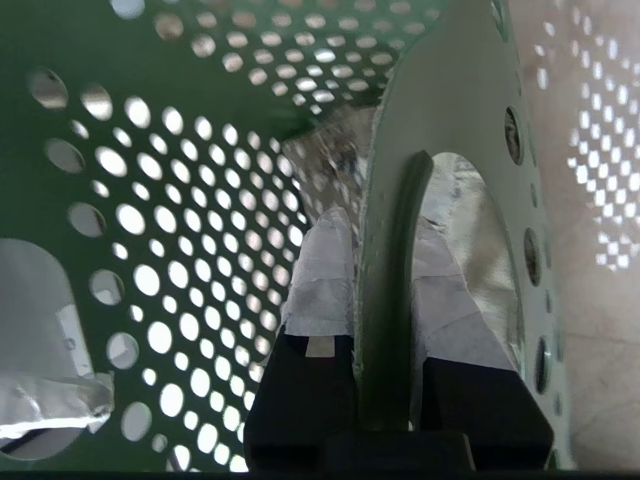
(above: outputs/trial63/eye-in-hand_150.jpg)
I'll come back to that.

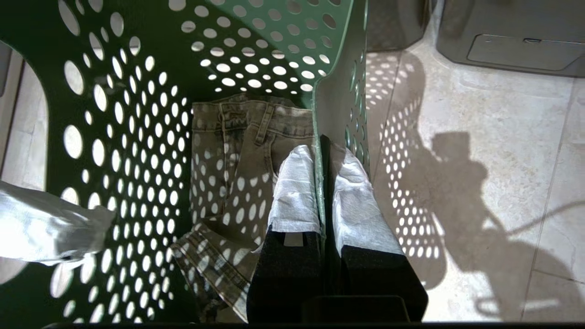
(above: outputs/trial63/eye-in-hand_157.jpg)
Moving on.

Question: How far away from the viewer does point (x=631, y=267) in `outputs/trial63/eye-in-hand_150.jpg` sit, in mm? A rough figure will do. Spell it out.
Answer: Three hundred eighty-four millimetres.

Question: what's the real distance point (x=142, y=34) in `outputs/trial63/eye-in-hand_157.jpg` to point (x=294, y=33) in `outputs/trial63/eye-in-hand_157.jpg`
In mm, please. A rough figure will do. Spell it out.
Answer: One hundred seven millimetres.

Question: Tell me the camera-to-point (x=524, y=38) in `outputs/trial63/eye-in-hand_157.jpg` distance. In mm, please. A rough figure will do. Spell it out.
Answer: Three hundred eighty-seven millimetres.

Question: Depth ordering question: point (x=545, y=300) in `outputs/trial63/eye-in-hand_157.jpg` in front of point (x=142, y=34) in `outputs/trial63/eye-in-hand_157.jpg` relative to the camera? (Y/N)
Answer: N.

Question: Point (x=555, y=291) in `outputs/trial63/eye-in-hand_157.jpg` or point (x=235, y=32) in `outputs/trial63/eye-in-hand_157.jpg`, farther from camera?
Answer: Point (x=555, y=291) in `outputs/trial63/eye-in-hand_157.jpg`.

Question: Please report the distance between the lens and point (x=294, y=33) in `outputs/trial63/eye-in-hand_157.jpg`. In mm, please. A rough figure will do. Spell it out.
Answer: Two hundred twenty-seven millimetres.

